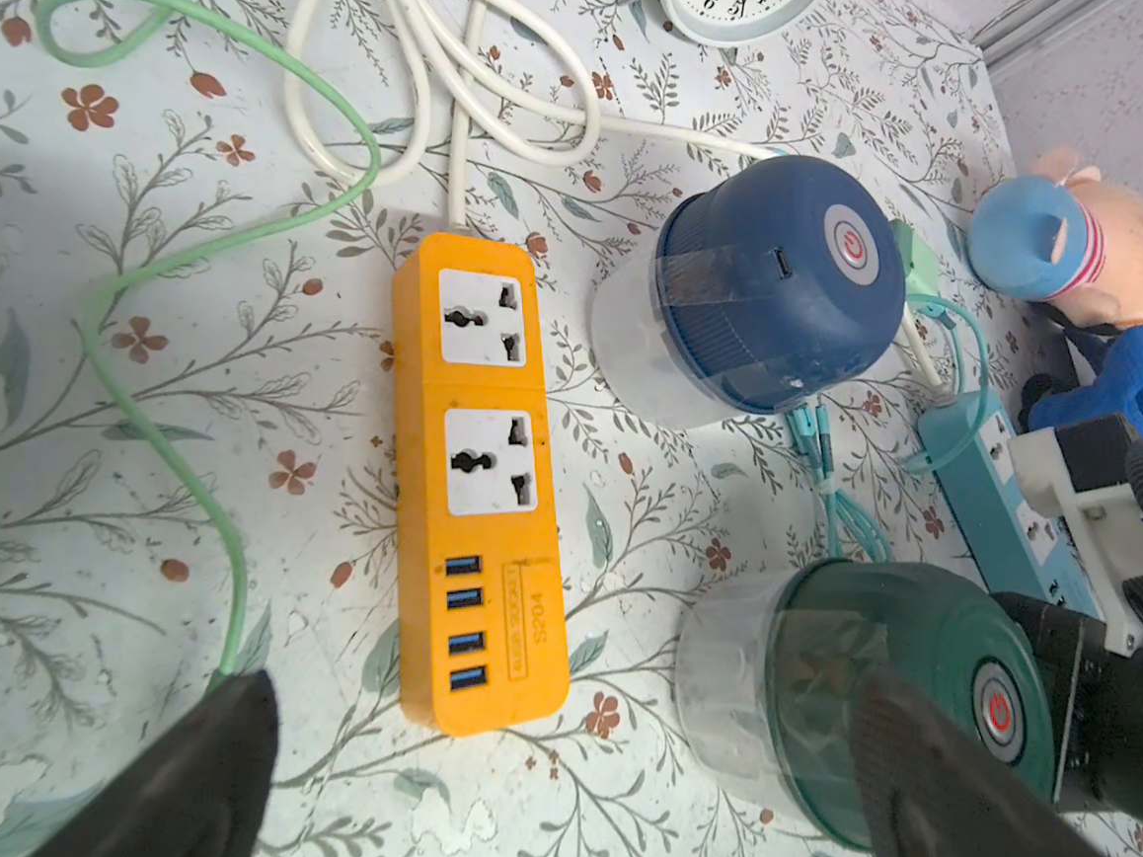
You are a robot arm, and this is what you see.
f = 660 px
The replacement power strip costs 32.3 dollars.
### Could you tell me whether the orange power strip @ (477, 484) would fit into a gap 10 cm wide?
yes

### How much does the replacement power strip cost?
The replacement power strip costs 32.3 dollars.

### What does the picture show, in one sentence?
It shows an orange power strip, cables, two clear containers with blue and green tops, and a plush toy on a floral-patterned surface.

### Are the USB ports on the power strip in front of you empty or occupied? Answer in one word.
Empty

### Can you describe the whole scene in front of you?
An orange power strip with two sockets and four USB ports lies on a surface covered in a floral pattern, with a green cable to its left and a looped white cord above it. To the right are two clear containers with rounded tops, one dark blue and one dark green, each with a red power symbol. Further right are a light blue power strip and a plush toy with a light blue hat.

